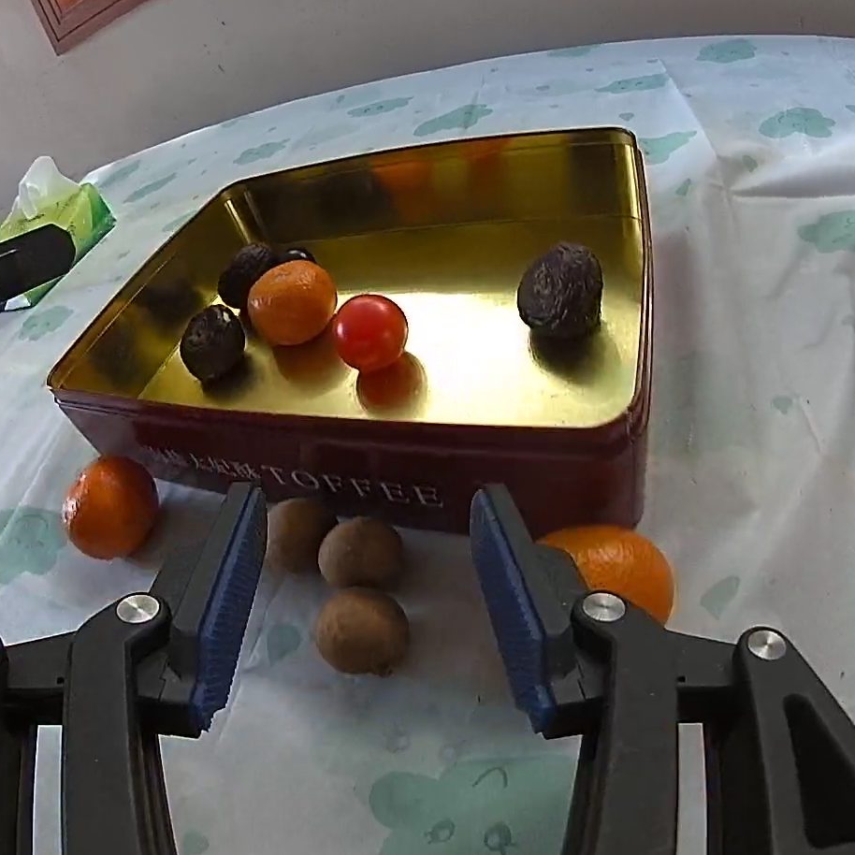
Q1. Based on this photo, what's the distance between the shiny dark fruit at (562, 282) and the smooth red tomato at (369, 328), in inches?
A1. ~3.0 in

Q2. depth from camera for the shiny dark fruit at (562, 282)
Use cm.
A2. Looks like 19.9 cm.

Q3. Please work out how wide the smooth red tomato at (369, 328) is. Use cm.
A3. 3.0 cm, roughly.

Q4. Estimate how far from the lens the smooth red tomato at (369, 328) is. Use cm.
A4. I'd say 22.8 cm.

